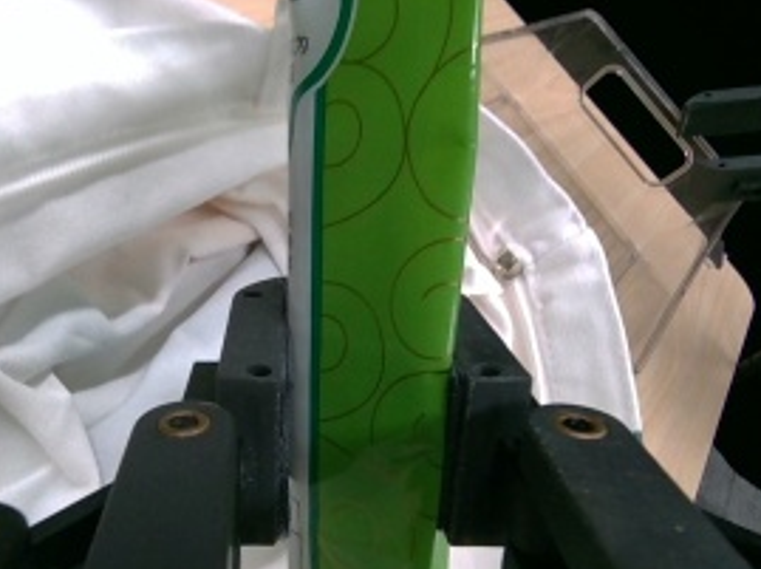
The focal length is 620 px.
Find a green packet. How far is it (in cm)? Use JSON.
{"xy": [386, 46], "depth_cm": 7.3}
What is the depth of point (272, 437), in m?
0.084
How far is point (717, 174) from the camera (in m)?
0.296
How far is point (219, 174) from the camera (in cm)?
19.8
